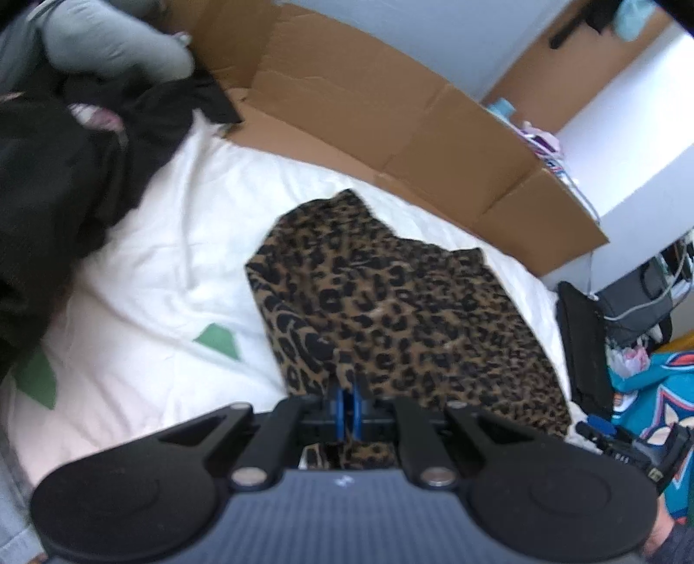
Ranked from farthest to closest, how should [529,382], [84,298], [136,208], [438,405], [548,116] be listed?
1. [548,116]
2. [529,382]
3. [438,405]
4. [136,208]
5. [84,298]

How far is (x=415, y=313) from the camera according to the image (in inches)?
13.80

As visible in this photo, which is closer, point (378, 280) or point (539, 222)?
point (378, 280)

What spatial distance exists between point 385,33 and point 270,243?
434 millimetres

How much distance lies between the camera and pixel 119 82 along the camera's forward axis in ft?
0.71

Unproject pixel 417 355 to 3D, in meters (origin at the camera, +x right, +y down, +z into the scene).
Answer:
(0.077, 0.059, 0.331)

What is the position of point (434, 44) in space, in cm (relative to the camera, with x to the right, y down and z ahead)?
(15.1, -42.9, 39.9)

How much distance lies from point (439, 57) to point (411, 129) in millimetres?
146

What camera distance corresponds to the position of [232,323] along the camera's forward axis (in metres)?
0.28

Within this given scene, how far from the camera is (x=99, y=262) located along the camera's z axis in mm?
232

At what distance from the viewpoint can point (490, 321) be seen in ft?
1.41

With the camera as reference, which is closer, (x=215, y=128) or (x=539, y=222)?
(x=215, y=128)

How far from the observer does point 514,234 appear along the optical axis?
547mm

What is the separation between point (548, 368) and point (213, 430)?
0.54m

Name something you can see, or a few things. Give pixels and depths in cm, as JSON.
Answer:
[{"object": "bed", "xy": [152, 260], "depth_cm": 26.4}]

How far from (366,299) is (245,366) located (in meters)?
0.14

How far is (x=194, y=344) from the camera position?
0.848 ft

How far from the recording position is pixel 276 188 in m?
0.38
